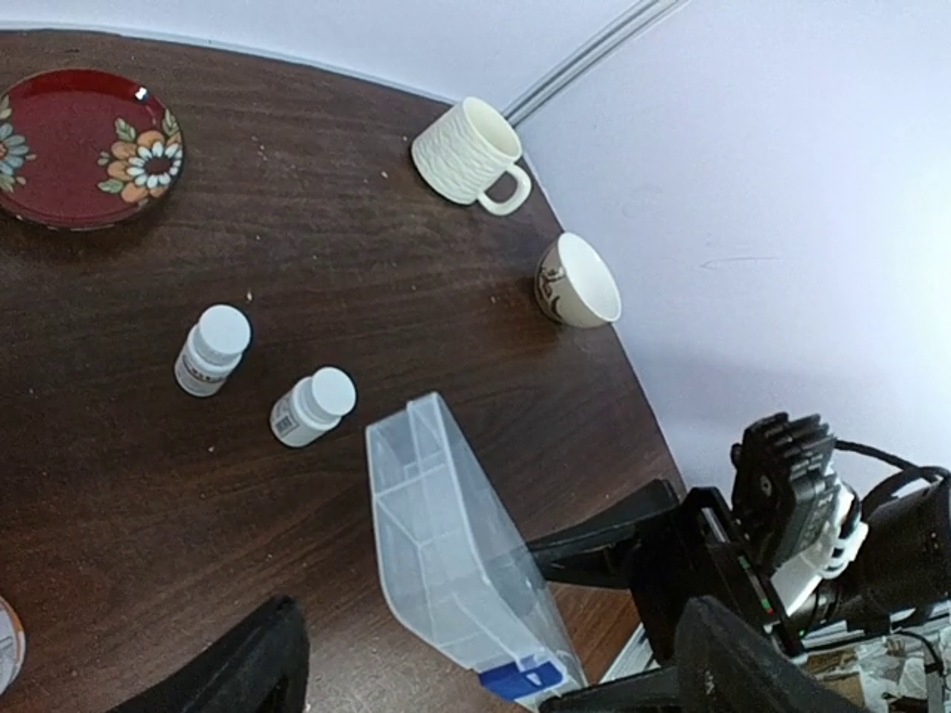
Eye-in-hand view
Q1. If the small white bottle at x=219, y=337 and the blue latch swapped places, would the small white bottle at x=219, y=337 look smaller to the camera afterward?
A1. no

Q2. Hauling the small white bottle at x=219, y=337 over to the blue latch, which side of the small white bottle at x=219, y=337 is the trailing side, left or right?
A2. left

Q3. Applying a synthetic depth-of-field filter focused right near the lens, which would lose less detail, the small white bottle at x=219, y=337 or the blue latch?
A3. the blue latch

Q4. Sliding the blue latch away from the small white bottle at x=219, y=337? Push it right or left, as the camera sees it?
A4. right

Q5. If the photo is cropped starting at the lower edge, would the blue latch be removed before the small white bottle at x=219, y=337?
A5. yes

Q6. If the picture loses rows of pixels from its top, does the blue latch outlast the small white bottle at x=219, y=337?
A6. yes

